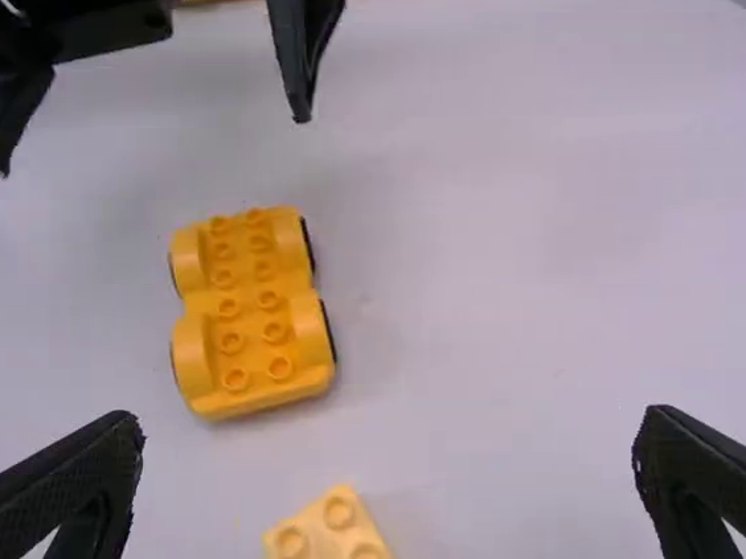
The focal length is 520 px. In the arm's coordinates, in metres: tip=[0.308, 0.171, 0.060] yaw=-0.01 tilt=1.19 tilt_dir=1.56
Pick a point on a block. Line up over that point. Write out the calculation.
Block: at (259, 245)
Spot straight below the gripper: (391, 543)
Gap right in the picture ≈ -0.057 m
Gap up in the picture ≈ 0.113 m
Picture right, in the arm's axes = (cos(yaw), sin(yaw)) = (cos(-0.01), sin(-0.01)) = (1.000, -0.010)
Picture up, in the arm's axes = (-sin(yaw), cos(yaw)) = (0.010, 1.000)
Move = gap right × picture right + gap up × picture up = -0.057 × (1.000, -0.010) + 0.113 × (0.010, 1.000) = (-0.056, 0.114) m
Goal = tip + move = (0.308, 0.171) + (-0.056, 0.114) = (0.252, 0.285) m
Distance to move = √((-0.056)² + 0.114²) = 0.127 m
Lined up already (within 0.02 m)? 0.127 ≥ 0.02, so no
